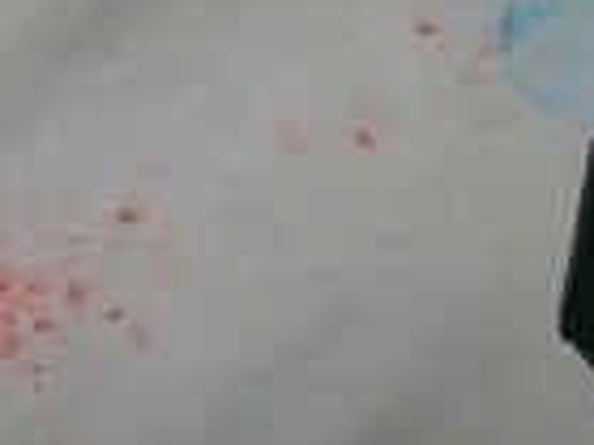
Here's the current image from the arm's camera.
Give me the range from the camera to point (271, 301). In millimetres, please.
about 159 mm
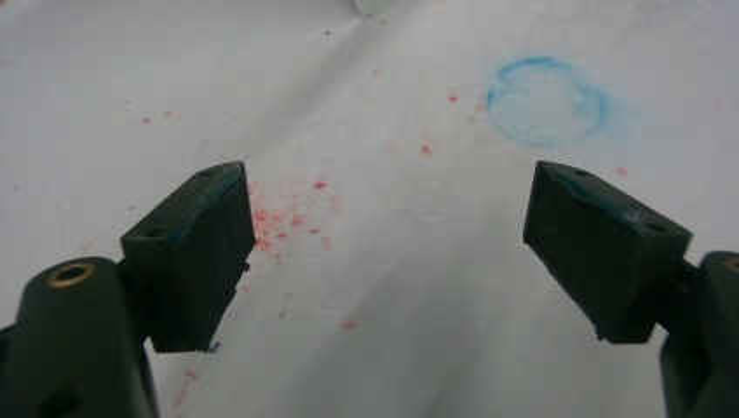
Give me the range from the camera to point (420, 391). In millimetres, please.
about 115 mm
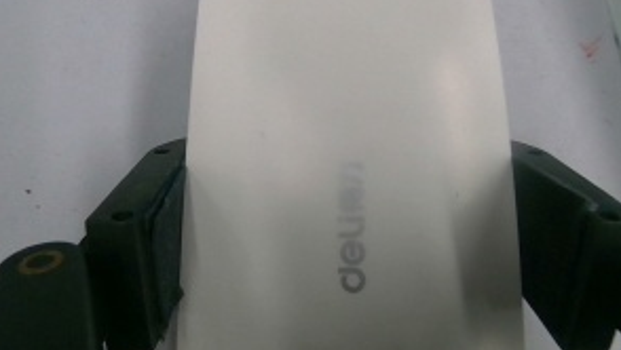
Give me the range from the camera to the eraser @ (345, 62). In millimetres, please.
about 82 mm
